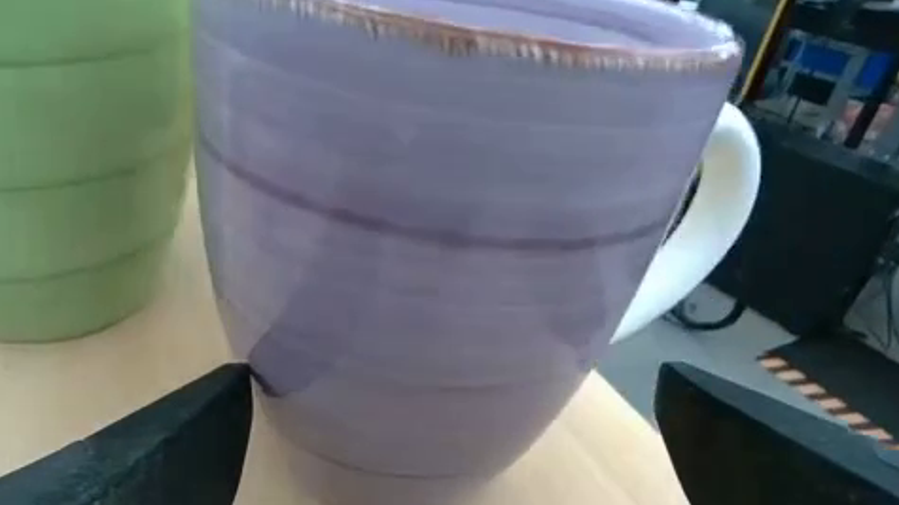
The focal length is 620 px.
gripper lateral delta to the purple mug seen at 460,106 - Left by 0.5 cm
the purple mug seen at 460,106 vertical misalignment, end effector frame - Up by 5.0 cm
